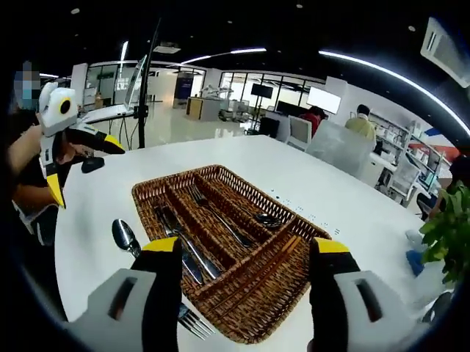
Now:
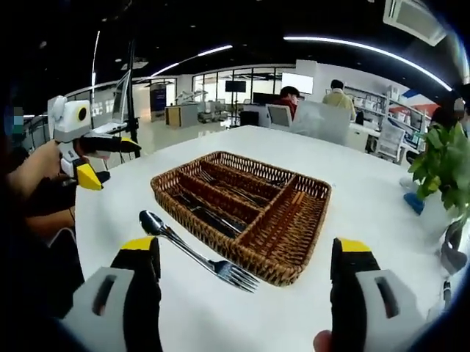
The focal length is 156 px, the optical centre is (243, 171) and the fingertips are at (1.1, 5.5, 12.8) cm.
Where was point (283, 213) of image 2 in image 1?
[268, 261]
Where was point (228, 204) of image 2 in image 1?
[205, 239]
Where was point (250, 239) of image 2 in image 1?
[218, 287]
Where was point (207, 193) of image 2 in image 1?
[188, 217]
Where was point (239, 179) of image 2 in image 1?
[228, 207]
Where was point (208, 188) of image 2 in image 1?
[188, 213]
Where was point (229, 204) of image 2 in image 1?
[206, 240]
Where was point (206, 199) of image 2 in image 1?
[187, 222]
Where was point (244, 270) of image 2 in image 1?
[200, 318]
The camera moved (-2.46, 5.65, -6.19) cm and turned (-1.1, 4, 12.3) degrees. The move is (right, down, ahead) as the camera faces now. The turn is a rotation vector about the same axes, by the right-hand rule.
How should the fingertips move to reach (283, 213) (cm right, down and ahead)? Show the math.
Match in image 1: (268, 261)
Lens distortion: too large to triangulate
Depth by eye ≈ 30.7 cm
Right of the camera ≈ 8.4 cm
Down from the camera ≈ 8.9 cm
Offset = (right, down, depth) - fingertips = (8.4, 8.9, 30.7) - (1.1, 5.5, 12.8) = (7.3, 3.4, 17.9) cm
Would the fingertips close on that exact spot? no
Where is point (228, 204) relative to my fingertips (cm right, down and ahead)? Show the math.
Match in image 1: (205, 239)
Lens distortion: too large to triangulate
Depth by eye ≈ 30.0 cm
Right of the camera ≈ -3.1 cm
Down from the camera ≈ 6.7 cm
Offset = (right, down, depth) - fingertips = (-3.1, 6.7, 30.0) - (1.1, 5.5, 12.8) = (-4.2, 1.2, 17.2) cm
Would the fingertips close on that exact spot? no
